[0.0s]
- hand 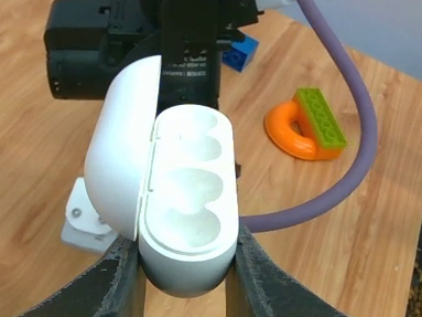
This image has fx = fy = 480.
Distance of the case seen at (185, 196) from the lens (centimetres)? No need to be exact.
It's about 12 centimeters away.
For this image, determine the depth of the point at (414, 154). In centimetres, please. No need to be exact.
Close to 65 centimeters.
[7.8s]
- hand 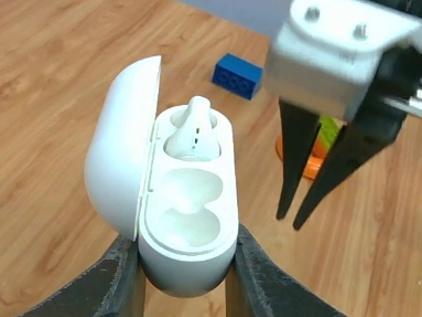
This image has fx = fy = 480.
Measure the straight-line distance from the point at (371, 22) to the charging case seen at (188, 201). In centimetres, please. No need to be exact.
Estimated: 12 centimeters.
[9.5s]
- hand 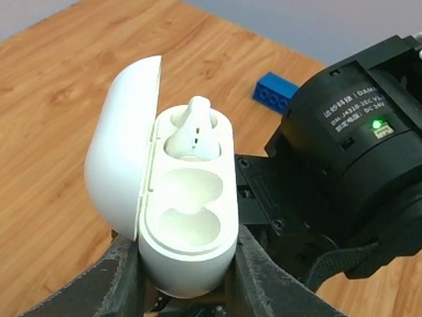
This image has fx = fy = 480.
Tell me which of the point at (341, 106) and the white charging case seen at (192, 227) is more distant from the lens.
The point at (341, 106) is the more distant one.
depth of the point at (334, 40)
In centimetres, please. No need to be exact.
Somewhere near 86 centimeters.
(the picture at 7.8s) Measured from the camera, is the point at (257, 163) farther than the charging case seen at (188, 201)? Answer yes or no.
yes
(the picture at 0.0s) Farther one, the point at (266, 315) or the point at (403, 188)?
I'd go with the point at (403, 188).
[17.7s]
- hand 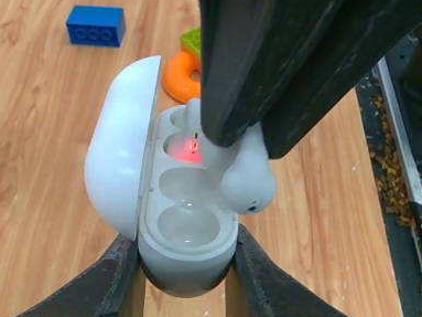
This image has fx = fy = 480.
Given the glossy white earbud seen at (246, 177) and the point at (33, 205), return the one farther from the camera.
It would be the point at (33, 205).
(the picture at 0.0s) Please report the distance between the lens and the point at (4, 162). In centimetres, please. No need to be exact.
I'd say 47 centimeters.
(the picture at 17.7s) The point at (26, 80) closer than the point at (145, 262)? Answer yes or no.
no
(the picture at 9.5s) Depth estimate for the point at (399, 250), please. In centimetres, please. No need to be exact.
The point at (399, 250) sits about 21 centimeters away.
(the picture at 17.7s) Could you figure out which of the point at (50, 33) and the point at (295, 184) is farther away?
The point at (50, 33), I'd say.
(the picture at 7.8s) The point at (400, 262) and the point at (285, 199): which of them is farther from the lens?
The point at (400, 262) is further.
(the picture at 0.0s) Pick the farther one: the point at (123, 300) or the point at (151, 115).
Probably the point at (151, 115).
